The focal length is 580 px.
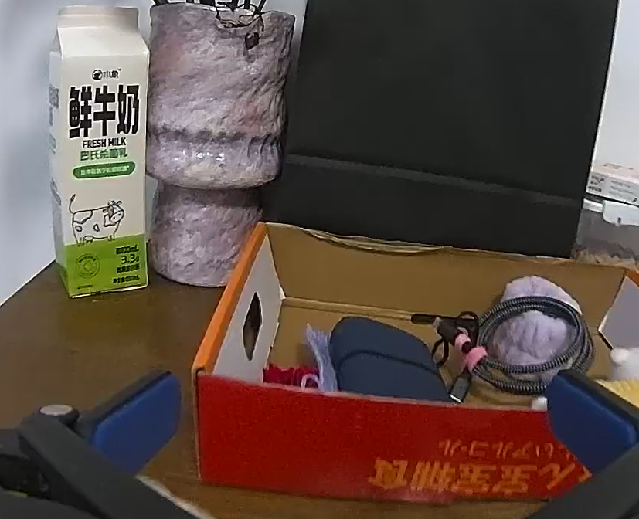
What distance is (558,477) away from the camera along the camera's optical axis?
27.1 centimetres

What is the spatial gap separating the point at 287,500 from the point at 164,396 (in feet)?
0.569

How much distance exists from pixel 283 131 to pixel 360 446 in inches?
11.78

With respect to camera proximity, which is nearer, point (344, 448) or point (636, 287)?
point (344, 448)

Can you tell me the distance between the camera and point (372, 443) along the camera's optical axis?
10.33 inches

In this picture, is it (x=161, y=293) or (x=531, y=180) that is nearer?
(x=531, y=180)

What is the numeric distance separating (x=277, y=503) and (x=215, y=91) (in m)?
0.303

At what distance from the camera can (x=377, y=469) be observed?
270mm

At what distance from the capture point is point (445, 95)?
1.429 feet

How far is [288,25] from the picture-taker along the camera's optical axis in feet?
1.467

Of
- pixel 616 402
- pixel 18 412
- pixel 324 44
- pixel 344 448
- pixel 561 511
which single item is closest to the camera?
pixel 561 511

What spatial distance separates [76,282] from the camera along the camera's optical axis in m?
0.450

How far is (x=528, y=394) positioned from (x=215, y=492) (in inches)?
8.28

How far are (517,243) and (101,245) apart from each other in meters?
0.346

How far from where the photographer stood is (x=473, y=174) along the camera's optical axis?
453 millimetres

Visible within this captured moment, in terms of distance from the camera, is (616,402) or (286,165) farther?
(286,165)

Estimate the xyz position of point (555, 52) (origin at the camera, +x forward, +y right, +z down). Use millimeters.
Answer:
(409, 186, -164)

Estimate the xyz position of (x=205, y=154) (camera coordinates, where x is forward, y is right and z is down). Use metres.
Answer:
(0.448, -0.092, -0.083)

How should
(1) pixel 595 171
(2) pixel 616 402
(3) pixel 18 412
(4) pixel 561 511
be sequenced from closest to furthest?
(4) pixel 561 511, (2) pixel 616 402, (3) pixel 18 412, (1) pixel 595 171

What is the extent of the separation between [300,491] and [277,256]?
22.9 cm

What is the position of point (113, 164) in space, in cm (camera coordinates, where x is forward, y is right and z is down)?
(43.4, -16.4, -7.3)

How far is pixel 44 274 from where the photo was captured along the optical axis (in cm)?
48.5

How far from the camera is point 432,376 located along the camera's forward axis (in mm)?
340
